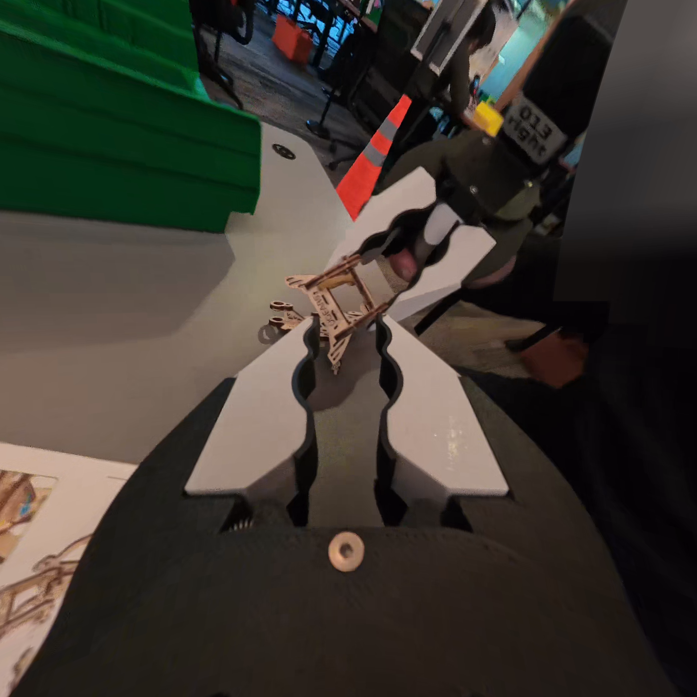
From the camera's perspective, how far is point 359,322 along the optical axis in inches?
6.48

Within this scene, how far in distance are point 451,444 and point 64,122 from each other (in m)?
0.25

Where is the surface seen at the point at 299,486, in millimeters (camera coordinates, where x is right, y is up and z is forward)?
(-12, -35, 73)

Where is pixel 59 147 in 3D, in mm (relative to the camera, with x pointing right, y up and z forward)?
(-164, 114, 166)

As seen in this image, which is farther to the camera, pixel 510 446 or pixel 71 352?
pixel 71 352

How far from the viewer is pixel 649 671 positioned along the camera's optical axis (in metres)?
0.04

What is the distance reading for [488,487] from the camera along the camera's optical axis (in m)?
0.06

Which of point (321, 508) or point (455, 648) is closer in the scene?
point (455, 648)

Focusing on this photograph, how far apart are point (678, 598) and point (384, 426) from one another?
26.5 centimetres

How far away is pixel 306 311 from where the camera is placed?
0.26 metres

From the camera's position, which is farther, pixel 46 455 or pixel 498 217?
pixel 498 217

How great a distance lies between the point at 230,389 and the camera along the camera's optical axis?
0.09 m

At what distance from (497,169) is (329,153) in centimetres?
268.8

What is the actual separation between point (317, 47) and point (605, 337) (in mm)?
5335

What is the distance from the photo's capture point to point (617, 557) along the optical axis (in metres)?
0.21

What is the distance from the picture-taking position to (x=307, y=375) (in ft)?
0.34

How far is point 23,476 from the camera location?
124mm
